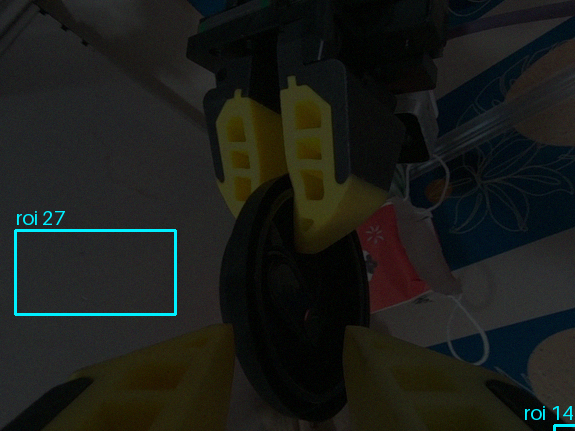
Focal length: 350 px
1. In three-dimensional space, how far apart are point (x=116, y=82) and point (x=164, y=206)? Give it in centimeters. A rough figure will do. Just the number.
21
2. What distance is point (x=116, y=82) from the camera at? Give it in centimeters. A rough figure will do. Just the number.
52
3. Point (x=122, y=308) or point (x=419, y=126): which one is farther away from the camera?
point (x=122, y=308)
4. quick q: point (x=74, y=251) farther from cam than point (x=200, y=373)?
yes
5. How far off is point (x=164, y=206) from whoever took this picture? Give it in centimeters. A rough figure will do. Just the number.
49
